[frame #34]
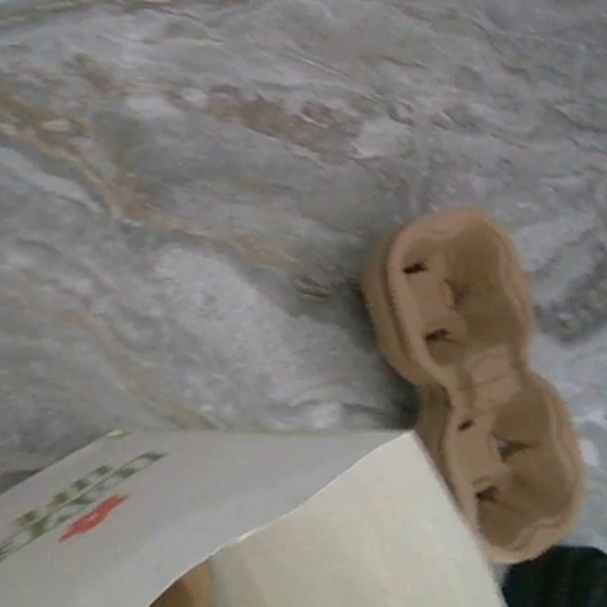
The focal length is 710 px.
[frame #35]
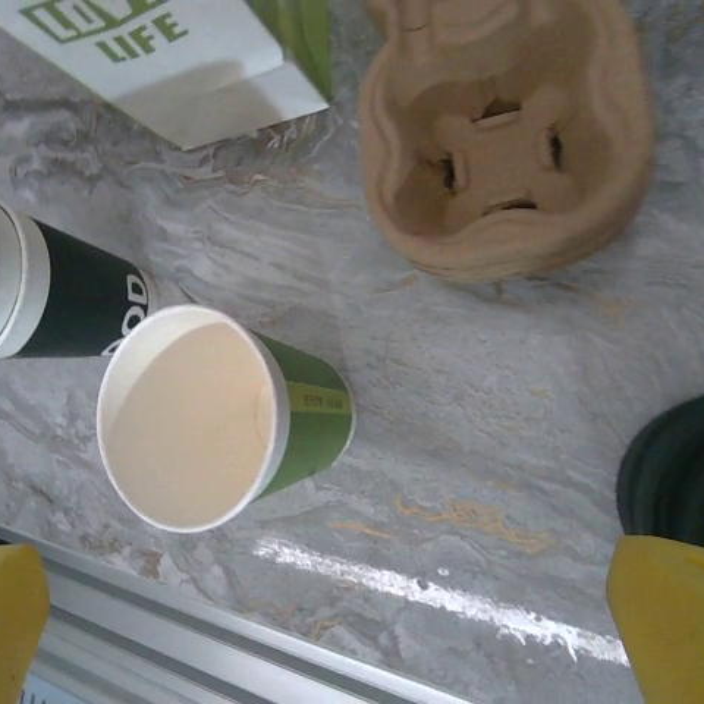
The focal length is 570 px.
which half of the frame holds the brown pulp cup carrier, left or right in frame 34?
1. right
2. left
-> 1.
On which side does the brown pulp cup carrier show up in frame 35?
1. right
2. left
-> 1.
